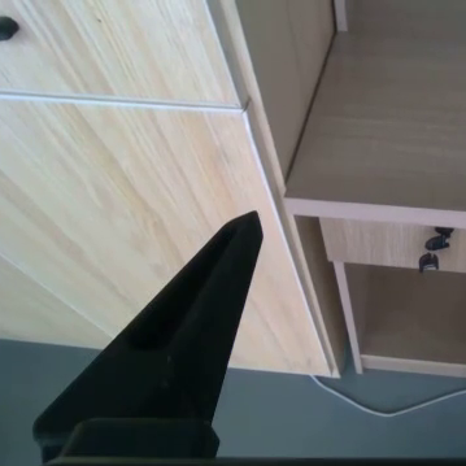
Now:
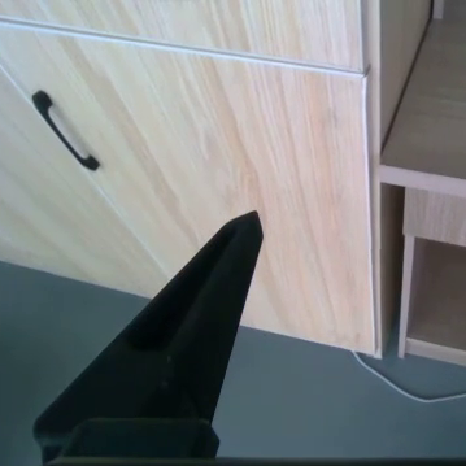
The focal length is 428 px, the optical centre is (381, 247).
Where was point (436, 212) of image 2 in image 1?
[356, 237]
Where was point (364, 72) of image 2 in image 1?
[242, 106]
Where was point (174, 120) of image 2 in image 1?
[53, 171]
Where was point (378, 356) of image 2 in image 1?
[335, 376]
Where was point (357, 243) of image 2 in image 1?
[283, 274]
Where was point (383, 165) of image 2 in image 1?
[289, 198]
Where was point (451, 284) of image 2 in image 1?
[401, 294]
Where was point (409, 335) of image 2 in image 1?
[363, 352]
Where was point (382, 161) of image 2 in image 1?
[287, 194]
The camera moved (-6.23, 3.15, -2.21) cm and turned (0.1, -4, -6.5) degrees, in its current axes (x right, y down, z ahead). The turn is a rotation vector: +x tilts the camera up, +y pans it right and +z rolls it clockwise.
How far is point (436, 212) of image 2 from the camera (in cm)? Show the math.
In image 1: (356, 237)
Lens distortion: small
Without the rotation = (356, 237) rotated by (-0.1, 4, 6.5) degrees = (387, 237)
Disparity in x = 387 - 436 = -49 px
Pixels from centre = 387 - 381 = 6 px
Depth = (focal length · move right - pixels from centre · move ahead) / disparity = (428 · (-6.23) - 6 · (-2.21)) / (-49) = (-2666.44 - (-13.26)) / (-49) = -2653.18 / (-49) = 54.1 cm
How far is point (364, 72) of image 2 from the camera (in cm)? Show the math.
In image 1: (242, 106)
Lens distortion: small
Without the rotation = (242, 106) rotated by (-0.1, 4, 6.5) degrees = (291, 97)
Disparity in x = 291 - 364 = -73 px
Pixels from centre = 291 - 381 = -90 px
Depth = (focal length · move right - pixels from centre · move ahead) / disparity = (428 · (-6.23) - (-90) · (-2.21)) / (-73) = (-2666.44 - 198.9) / (-73) = -2865.34 / (-73) = 39.3 cm
